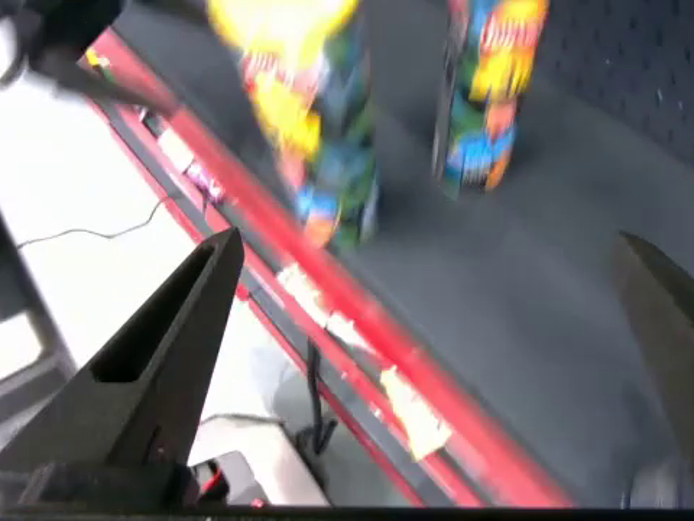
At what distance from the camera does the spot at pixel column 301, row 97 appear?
~23.8 cm
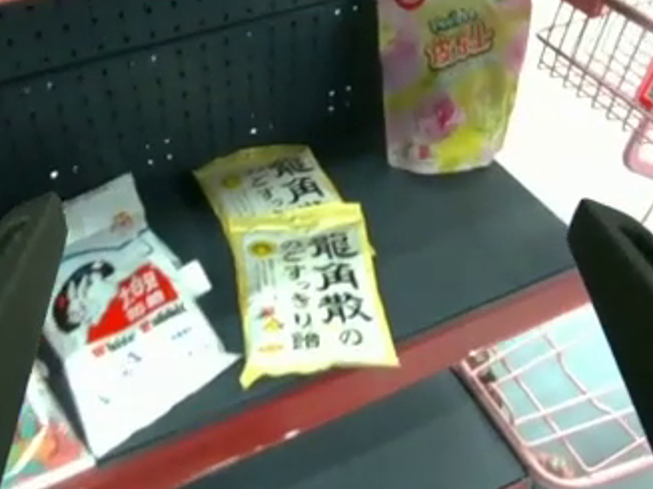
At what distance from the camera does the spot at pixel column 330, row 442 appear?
~91.9 cm
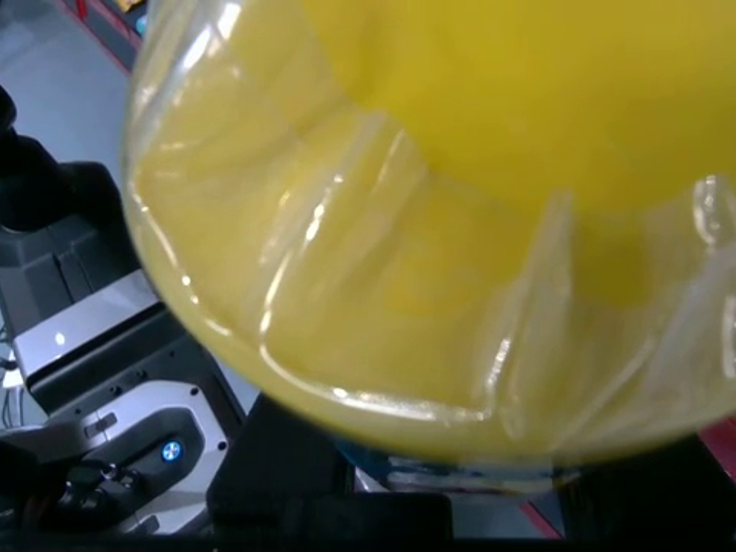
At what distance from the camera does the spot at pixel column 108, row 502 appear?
~44.6 cm
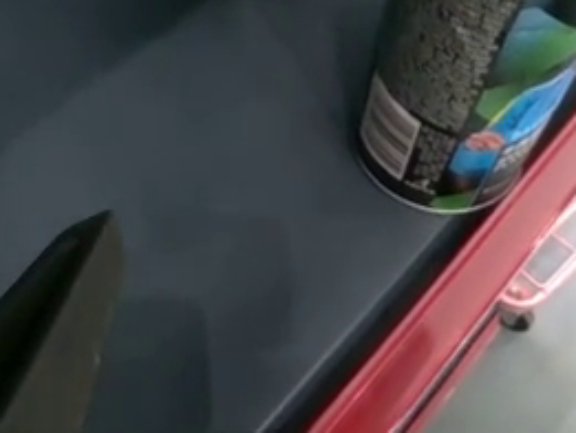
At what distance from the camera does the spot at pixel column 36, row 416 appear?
~9.4 cm
